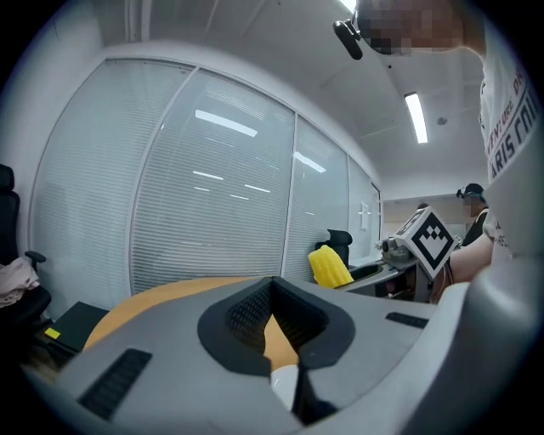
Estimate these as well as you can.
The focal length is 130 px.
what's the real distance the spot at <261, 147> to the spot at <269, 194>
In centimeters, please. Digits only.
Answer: 39.4
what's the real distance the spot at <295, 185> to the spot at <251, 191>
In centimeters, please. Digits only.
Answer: 43.4
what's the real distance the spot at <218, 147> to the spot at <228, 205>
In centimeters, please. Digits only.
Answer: 41.5
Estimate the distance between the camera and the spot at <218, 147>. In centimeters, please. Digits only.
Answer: 79.2
